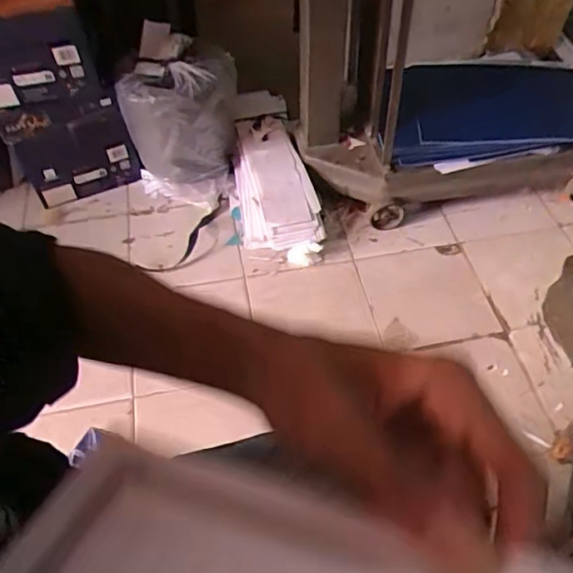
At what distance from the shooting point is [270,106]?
6.340ft

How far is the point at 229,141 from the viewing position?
5.661 ft

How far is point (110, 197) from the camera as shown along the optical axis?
171.5cm

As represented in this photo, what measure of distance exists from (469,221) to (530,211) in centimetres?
17.9

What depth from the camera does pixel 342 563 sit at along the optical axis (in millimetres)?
192

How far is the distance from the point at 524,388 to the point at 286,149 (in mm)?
932

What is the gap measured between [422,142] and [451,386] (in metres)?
1.418

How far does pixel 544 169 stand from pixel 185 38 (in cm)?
105.3

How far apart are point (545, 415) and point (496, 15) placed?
125.2 cm

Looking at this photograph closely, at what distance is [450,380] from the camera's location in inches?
8.18

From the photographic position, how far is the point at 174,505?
9.61 inches

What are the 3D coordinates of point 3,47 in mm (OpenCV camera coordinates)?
(-678, -572, 1342)

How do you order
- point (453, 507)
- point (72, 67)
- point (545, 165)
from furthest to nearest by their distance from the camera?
point (545, 165), point (72, 67), point (453, 507)

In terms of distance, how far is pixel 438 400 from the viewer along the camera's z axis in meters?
0.207

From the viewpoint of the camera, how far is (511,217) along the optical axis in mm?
1640

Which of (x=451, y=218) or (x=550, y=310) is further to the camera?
(x=451, y=218)

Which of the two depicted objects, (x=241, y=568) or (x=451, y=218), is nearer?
(x=241, y=568)

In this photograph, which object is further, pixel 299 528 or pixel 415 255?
pixel 415 255

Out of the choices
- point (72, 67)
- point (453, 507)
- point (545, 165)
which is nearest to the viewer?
point (453, 507)

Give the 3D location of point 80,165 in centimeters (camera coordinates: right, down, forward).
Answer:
(-60.1, -35.4, 163.4)

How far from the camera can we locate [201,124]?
4.969 ft

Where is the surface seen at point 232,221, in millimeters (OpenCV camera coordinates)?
(-157, -188, 1636)

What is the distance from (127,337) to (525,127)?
1.450m
